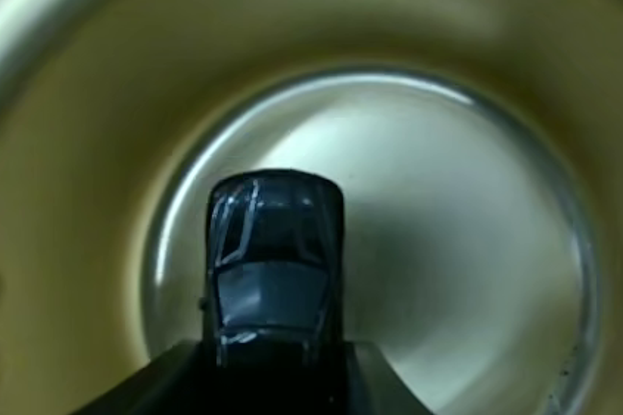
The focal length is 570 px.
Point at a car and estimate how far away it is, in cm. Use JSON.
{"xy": [273, 320], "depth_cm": 10.1}
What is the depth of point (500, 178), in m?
0.147
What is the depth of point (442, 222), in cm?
14.9
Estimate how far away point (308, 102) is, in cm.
15.3
